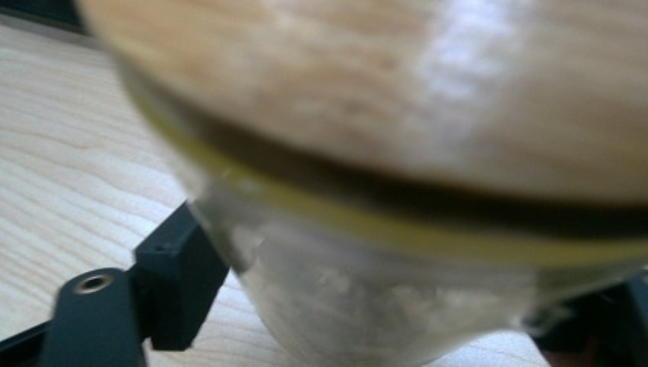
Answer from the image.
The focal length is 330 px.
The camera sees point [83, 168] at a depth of 20.4 cm.
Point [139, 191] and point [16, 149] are 9.6 cm apart.
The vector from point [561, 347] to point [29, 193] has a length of 25.6 cm.
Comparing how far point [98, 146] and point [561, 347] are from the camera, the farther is point [98, 146].
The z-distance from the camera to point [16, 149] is 21.3 cm.
